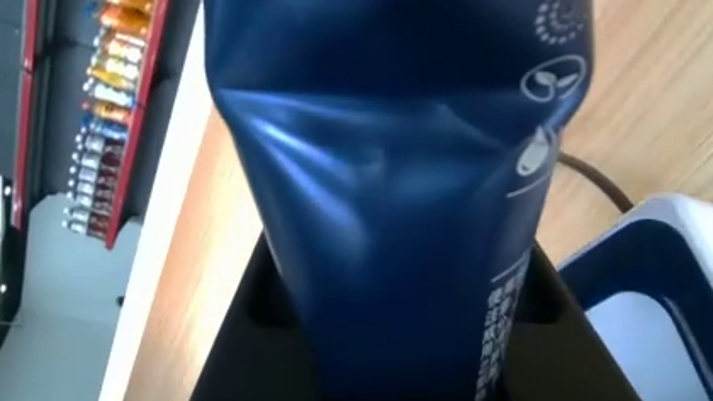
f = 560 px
Q1. Need depth of the point at column 121, row 5 from the camera. A rough figure will do.
A1. About 1.8 meters.

Q2. Judge whether the point at column 696, row 31 lies more than 0.3 meters away from the camera. (Y/N)
A2. N.

Q3. In three-dimensional space, how far apart are the point at column 65, row 84 and the point at column 696, row 31? A rough figure will do.
A3. About 2.0 meters.

Q4. the depth at the point at column 65, row 84? A rough figure will do.
A4. About 1.9 meters.

